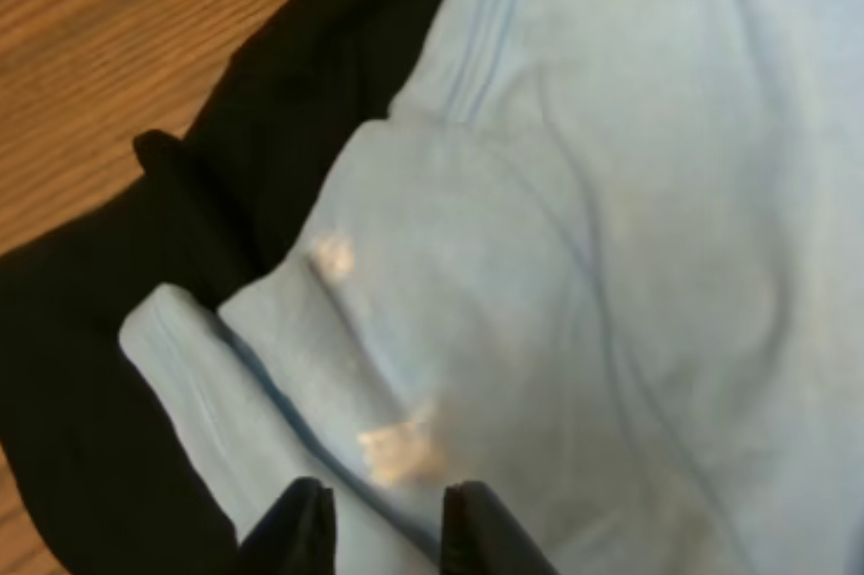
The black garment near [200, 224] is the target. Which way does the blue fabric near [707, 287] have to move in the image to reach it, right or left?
left

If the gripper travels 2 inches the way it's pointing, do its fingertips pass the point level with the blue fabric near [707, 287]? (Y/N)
N

